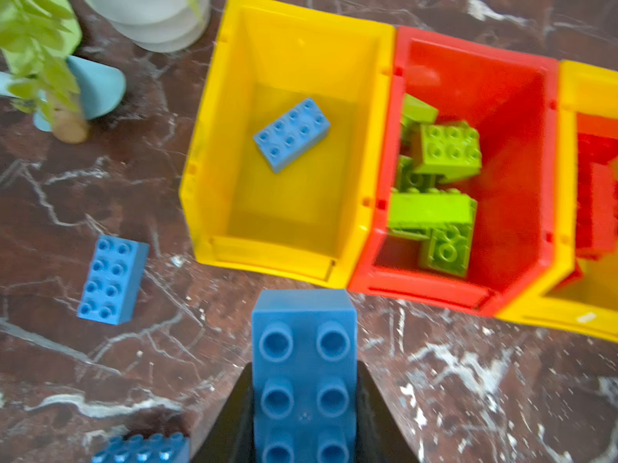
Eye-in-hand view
Estimate how far from the lens the emptier yellow bin at x=289, y=224 is. Give it in centimetres. Just the number.
24.1
Estimate how far from the lens the point at x=260, y=43 is. Give it in centimetres. Just the number.
20.6
Estimate how far from the lens the blue lego at x=303, y=340 is. Give it in centimetres. Just the number.
7.6
Estimate how far from the lens the point at x=104, y=364 is. Give it in centimetres. Just the number.
21.9
Estimate how far from the lens the point at x=537, y=349 is. Give it in centimetres. Just the number.
24.2
Estimate how far from the lens the point at x=323, y=402 is. Give it in centimetres. Just the number.
7.8
depth from camera for the point at x=353, y=133
Give it in centimetres. Just the number.
24.4
